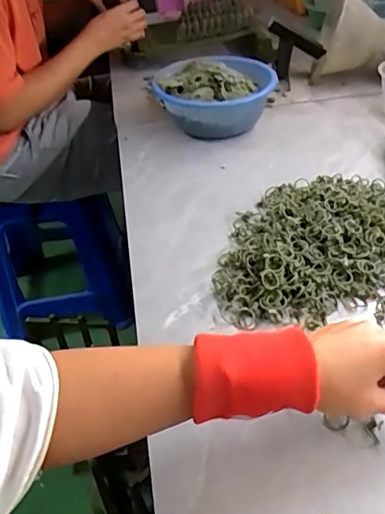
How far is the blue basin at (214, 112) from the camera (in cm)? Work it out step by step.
Edges: (153, 94), (277, 76)
True size ≈ 23.9 cm
Size in pixels = √((277 - 153)² + (94 - 76)²) = 125 px
Focal length ≈ 490 px
Depth = focal length × true size / size in pixels = 490 × 23.9 / 125 = 93.7 cm
